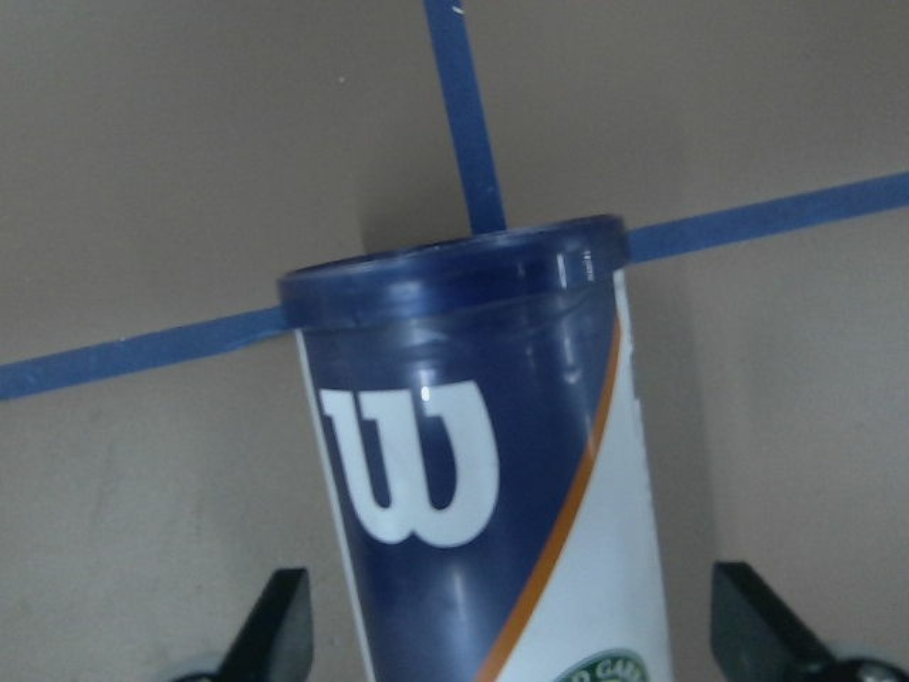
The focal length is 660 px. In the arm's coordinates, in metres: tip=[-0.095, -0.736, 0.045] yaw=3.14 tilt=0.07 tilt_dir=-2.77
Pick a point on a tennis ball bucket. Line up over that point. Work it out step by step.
Tennis ball bucket: at (469, 469)
Going straight down, the gripper lands at: (506, 580)
Error right in the picture ≈ -0.010 m
Error up in the picture ≈ 0.034 m
Picture right, in the arm's axes = (cos(yaw), sin(yaw)) = (cos(3.14), sin(3.14)) = (-1.000, 0.002)
Picture up, in the arm's axes = (-sin(yaw), cos(yaw)) = (-0.002, -1.000)
Move = error right * picture right + error up * picture up = -0.010 * (-1.000, 0.002) + 0.034 * (-0.002, -1.000) = (0.010, -0.034) m
Goal = tip + move = (-0.095, -0.736) + (0.010, -0.034) = (-0.085, -0.770) m
Length of the move = sqrt(0.010^2 + (-0.034)^2) = 0.035 m
Already lined up (within 0.02 m)? 0.035 >= 0.02, so no
